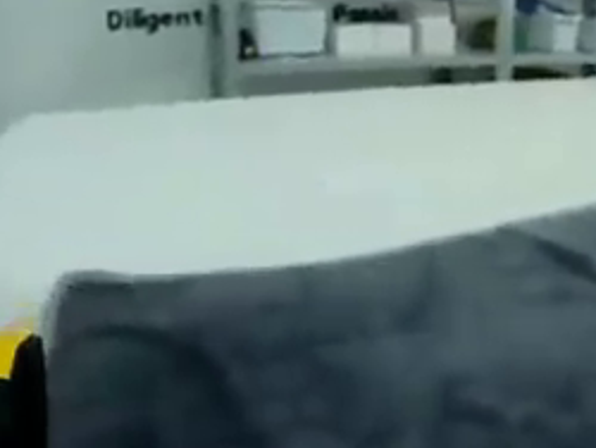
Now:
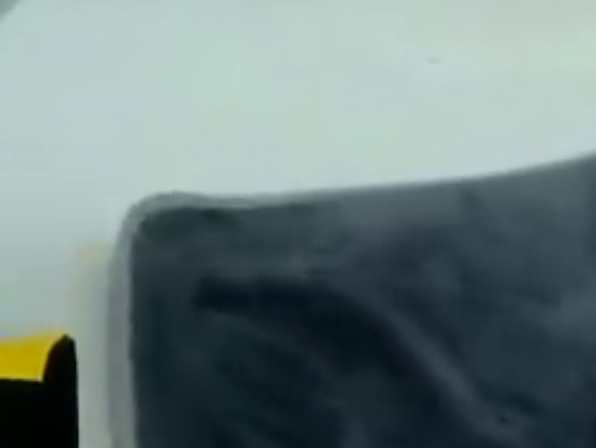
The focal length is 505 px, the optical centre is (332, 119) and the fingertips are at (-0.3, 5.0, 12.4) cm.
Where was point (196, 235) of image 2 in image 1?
[103, 302]
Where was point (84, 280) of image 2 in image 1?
[26, 327]
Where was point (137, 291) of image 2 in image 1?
[56, 340]
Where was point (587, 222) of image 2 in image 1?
[409, 295]
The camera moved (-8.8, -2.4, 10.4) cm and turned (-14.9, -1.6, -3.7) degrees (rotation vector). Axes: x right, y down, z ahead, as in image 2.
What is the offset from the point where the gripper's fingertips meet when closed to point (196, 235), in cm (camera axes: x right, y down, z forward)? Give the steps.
Same point in image 1: (103, 302)
Lens distortion: too large to triangulate
Depth: about 22.4 cm
Right of the camera: about -6.3 cm
Down from the camera: about 5.4 cm
Offset = (right, down, depth) - fingertips = (-6.3, 5.4, 22.4) - (-0.3, 5.0, 12.4) = (-6.0, 0.4, 10.0) cm
Would closing now pinch that exact spot? no
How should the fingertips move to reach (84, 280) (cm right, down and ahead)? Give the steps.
Same point in image 1: (26, 327)
Lens distortion: too large to triangulate
Depth: about 19.9 cm
Right of the camera: about -11.1 cm
Down from the camera: about 7.2 cm
Offset = (right, down, depth) - fingertips = (-11.1, 7.2, 19.9) - (-0.3, 5.0, 12.4) = (-10.8, 2.2, 7.5) cm
Would closing now pinch that exact spot? no
